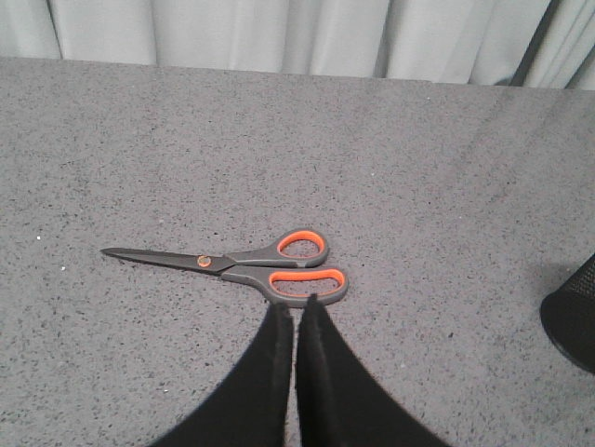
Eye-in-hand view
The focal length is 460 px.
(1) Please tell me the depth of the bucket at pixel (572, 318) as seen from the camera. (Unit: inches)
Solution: 15.0 in
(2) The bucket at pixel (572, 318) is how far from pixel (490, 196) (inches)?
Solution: 6.5 in
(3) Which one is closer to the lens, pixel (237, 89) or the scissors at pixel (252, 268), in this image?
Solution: the scissors at pixel (252, 268)
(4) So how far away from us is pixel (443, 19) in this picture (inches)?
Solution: 23.6 in
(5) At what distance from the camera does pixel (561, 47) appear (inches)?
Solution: 27.2 in
